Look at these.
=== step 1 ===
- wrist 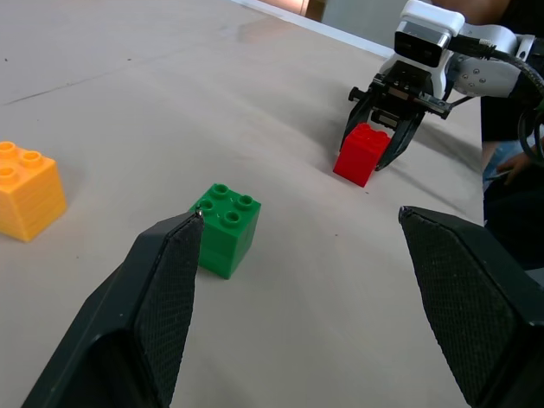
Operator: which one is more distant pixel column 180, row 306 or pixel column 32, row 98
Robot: Pixel column 32, row 98.
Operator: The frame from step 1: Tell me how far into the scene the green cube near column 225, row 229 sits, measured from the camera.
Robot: Approximately 6.9 inches.
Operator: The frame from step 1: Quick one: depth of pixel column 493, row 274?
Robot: Approximately 2.5 inches.
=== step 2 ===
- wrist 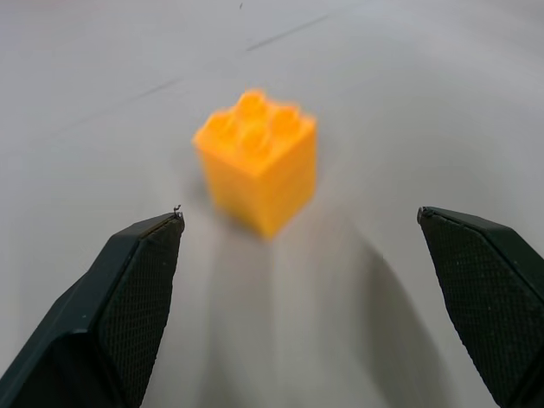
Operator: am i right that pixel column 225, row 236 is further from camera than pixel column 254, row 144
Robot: Yep.
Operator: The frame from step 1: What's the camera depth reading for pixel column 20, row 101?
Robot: Approximately 10.8 inches.
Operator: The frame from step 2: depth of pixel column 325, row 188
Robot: Approximately 5.7 inches.
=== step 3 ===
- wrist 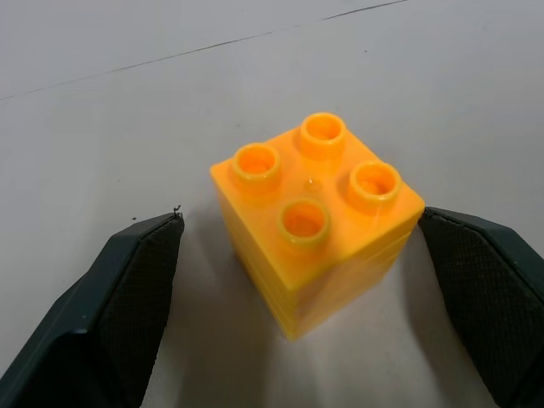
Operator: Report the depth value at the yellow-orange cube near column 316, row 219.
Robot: Approximately 2.7 inches.
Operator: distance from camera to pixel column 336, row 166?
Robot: Approximately 3.2 inches.
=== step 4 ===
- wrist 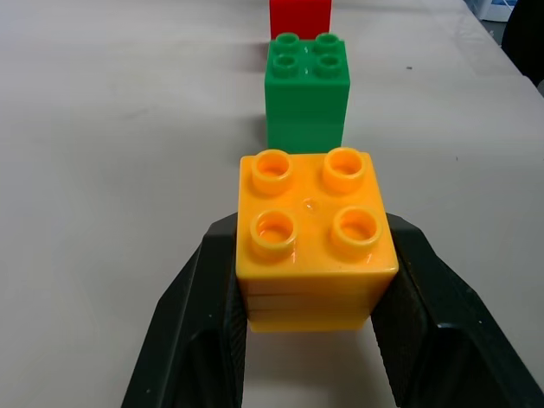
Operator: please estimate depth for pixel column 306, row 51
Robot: Approximately 5.3 inches.
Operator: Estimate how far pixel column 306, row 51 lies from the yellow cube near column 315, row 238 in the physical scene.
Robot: Approximately 3.7 inches.
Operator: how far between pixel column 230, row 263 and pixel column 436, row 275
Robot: Approximately 1.6 inches.
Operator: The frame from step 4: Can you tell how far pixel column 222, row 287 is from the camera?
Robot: Approximately 2.5 inches.
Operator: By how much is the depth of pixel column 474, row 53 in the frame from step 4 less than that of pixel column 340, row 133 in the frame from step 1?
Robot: 6.0 inches.
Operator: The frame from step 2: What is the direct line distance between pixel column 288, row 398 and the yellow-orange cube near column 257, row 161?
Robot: Approximately 2.8 inches.
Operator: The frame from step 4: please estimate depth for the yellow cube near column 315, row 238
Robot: Approximately 2.8 inches.
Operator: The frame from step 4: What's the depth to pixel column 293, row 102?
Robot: Approximately 5.0 inches.
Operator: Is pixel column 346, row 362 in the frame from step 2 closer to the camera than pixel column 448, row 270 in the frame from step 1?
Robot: Nope.
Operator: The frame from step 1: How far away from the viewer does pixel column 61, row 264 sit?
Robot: Approximately 7.1 inches.
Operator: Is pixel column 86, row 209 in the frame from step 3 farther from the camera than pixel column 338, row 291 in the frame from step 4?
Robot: Yep.
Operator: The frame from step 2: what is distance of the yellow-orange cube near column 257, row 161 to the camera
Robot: Approximately 4.3 inches.
